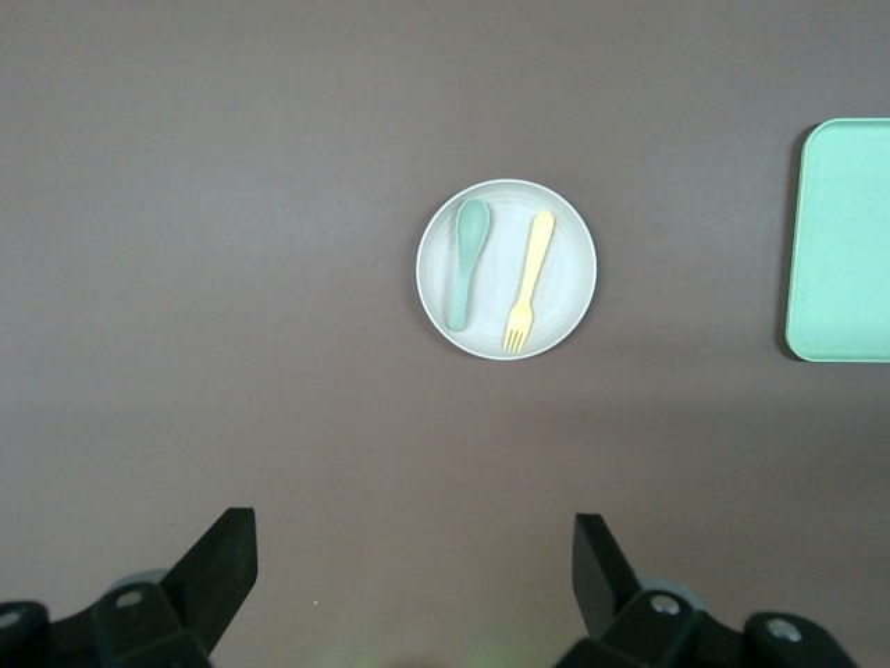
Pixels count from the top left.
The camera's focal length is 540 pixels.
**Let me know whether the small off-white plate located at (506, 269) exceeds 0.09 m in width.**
yep

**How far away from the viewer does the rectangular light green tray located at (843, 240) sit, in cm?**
I'd say 59.7 cm.

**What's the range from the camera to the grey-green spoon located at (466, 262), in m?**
Estimated at 0.614 m.

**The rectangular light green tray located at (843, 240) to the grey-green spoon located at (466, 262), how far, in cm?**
~42.2 cm

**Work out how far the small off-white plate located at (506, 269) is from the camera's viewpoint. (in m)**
That's 0.623 m.

